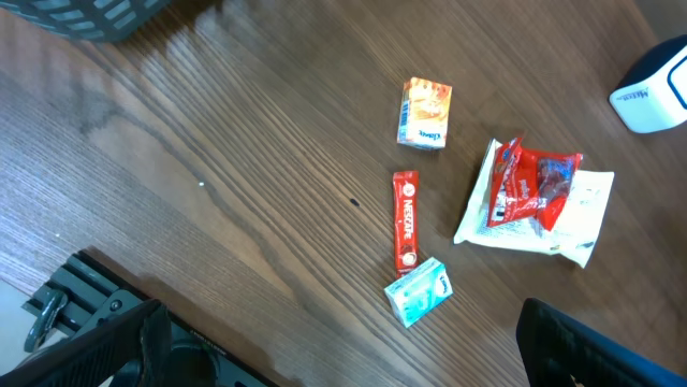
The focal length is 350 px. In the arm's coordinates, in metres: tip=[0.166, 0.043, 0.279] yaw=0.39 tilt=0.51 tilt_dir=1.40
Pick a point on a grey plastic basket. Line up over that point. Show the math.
Grey plastic basket: pixel (99, 20)
Where the gripper would land: (265, 217)
Error right in the image: about -0.132 m
Error up in the image: about 0.162 m
Image right, in the arm's axes = (cos(yaw), sin(yaw)) = (cos(0.39), sin(0.39)) = (0.925, 0.380)
Image up, in the arm's axes = (-sin(yaw), cos(yaw)) = (-0.380, 0.925)
Move = error right * image right + error up * image up = -0.132 * (0.925, 0.380) + 0.162 * (-0.380, 0.925) = (-0.184, 0.100) m
New position = tip + move = (0.166, 0.043) + (-0.184, 0.100) = (-0.018, 0.143) m
Distance to move = sqrt((-0.184)^2 + 0.100^2) = 0.209 m
Lined up before the move (within 0.02 m)? 0.209 >= 0.02, so no
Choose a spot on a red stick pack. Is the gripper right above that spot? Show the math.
Red stick pack: pixel (406, 178)
Where the gripper would land: (265, 217)
Error right in the image: about 0.163 m
Error up in the image: about 0.043 m
Image right, in the arm's axes = (cos(yaw), sin(yaw)) = (cos(0.39), sin(0.39)) = (0.925, 0.380)
Image up, in the arm's axes = (-sin(yaw), cos(yaw)) = (-0.380, 0.925)
Move = error right * image right + error up * image up = 0.163 * (0.925, 0.380) + 0.043 * (-0.380, 0.925) = (0.134, 0.102) m
New position = tip + move = (0.166, 0.043) + (0.134, 0.102) = (0.300, 0.145) m
Distance to move = sqrt(0.134^2 + 0.102^2) = 0.168 m
Lined up (within 0.02 m)? 0.168 >= 0.02, so no
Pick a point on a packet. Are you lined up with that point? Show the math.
Packet: pixel (423, 122)
Where the gripper would land: (265, 217)
Error right in the image: about 0.174 m
Error up in the image: about 0.108 m
Image right, in the arm's axes = (cos(yaw), sin(yaw)) = (cos(0.39), sin(0.39)) = (0.925, 0.380)
Image up, in the arm's axes = (-sin(yaw), cos(yaw)) = (-0.380, 0.925)
Move = error right * image right + error up * image up = 0.174 * (0.925, 0.380) + 0.108 * (-0.380, 0.925) = (0.120, 0.166) m
New position = tip + move = (0.166, 0.043) + (0.120, 0.166) = (0.286, 0.209) m
Distance to move = sqrt(0.120^2 + 0.166^2) = 0.205 m
Lined up (within 0.02 m)? 0.205 >= 0.02, so no
